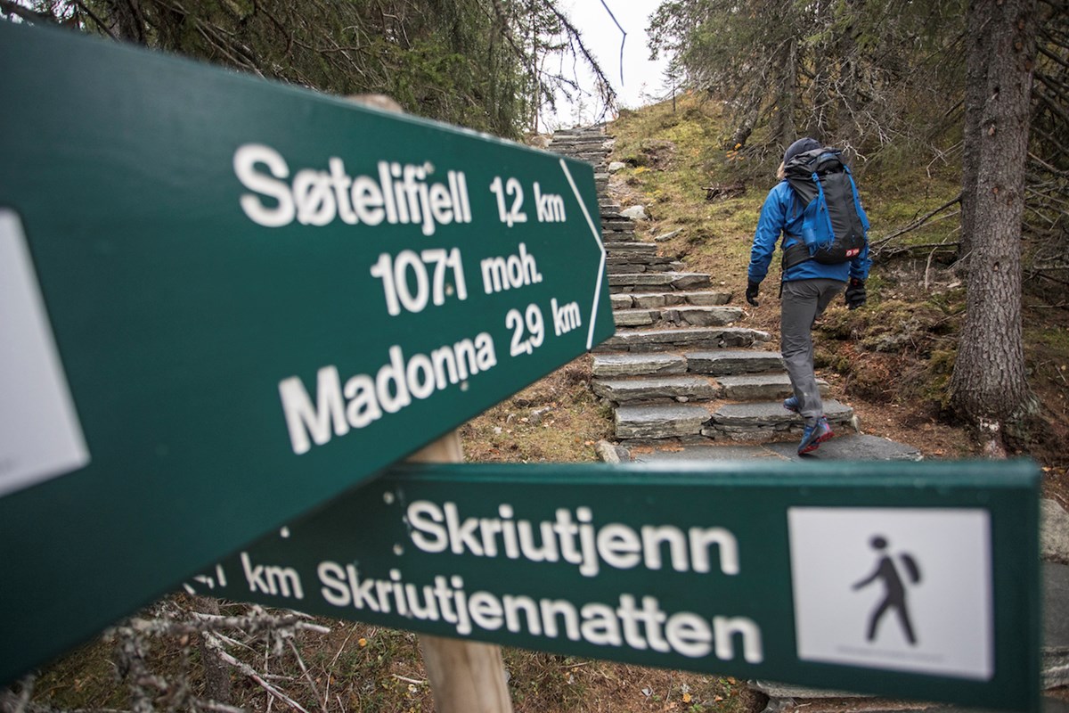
the hiker located at (806,268) - width (cm): 62
width of the backpack located at (825,209) in scene (cm): 33
the hiker located at (806,268) length (cm): 163
the backpack located at (825,209) tip-to-tip length (cm): 58
point-to-point distance the gray hiking pants located at (801,338)–the hiker located at (806,268) (cm): 36
